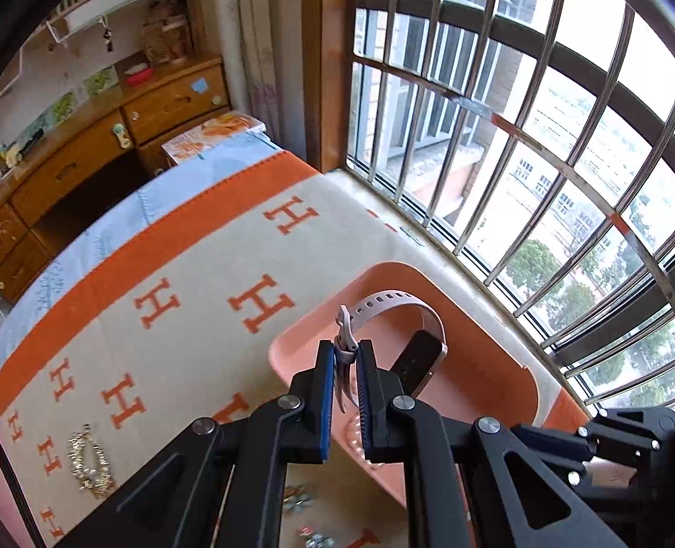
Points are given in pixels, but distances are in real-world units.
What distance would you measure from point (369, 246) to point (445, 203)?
0.475 meters

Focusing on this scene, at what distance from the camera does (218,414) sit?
187 millimetres

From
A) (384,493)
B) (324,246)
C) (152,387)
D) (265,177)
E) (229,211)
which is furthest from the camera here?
(265,177)

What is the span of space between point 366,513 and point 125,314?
293mm

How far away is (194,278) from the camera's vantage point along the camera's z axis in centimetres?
25.4

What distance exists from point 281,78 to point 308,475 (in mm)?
965

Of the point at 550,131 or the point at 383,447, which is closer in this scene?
the point at 383,447

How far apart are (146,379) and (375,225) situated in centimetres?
28.0

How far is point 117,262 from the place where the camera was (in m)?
0.262

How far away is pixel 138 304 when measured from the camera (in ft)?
0.770

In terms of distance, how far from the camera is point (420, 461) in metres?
0.052

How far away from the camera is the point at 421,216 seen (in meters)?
0.762

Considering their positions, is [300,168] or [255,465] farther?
[300,168]

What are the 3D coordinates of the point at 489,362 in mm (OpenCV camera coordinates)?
(122, 71, 190)

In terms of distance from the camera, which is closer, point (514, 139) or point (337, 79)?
point (514, 139)

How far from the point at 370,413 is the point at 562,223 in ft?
1.782

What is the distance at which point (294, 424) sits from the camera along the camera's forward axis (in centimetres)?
7.1

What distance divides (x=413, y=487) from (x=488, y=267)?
0.699 metres

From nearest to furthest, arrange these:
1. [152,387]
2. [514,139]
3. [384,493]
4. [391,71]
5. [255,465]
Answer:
[255,465] → [384,493] → [152,387] → [514,139] → [391,71]

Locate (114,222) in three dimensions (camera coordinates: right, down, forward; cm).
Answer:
(-32.5, -7.7, 30.1)

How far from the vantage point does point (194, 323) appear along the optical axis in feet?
0.749

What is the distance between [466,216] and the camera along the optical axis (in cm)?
63.0

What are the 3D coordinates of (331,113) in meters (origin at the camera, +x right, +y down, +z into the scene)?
(-0.018, -0.469, 0.712)
